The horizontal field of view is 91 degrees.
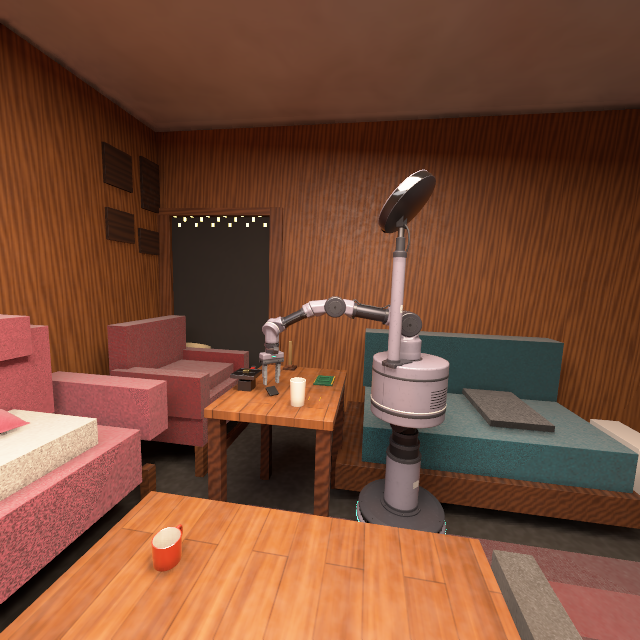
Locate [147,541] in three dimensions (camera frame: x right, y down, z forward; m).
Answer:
(-0.575, 0.739, 1.040)

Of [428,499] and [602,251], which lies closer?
[428,499]

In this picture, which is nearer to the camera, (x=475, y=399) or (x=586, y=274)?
(x=475, y=399)

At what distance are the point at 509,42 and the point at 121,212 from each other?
9.553 ft

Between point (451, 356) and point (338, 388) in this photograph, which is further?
point (451, 356)

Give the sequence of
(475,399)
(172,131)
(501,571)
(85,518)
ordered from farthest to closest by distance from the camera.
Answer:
1. (172,131)
2. (475,399)
3. (85,518)
4. (501,571)

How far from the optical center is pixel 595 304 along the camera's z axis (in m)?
2.53

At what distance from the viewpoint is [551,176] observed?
8.127 feet

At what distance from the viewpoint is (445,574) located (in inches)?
37.56

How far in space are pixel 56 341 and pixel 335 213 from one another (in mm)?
2310

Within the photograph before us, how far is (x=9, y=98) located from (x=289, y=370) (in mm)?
2239

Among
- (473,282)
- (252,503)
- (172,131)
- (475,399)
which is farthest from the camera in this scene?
(172,131)

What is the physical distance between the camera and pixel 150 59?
6.561 ft

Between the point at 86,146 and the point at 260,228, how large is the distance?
1.37 metres

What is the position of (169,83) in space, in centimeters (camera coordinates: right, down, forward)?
(-108.2, -170.0, 224.1)

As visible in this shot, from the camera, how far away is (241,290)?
301.9 cm

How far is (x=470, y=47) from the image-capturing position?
1.82 m

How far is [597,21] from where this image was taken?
1615 millimetres

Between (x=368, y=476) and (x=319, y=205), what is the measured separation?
218.6 cm

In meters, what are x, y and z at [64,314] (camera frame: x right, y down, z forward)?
(-1.769, -0.038, 2.159)

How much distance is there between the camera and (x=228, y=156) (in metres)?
2.87

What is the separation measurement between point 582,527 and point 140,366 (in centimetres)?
296.1

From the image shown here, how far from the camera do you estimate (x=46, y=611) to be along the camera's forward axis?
0.81 m
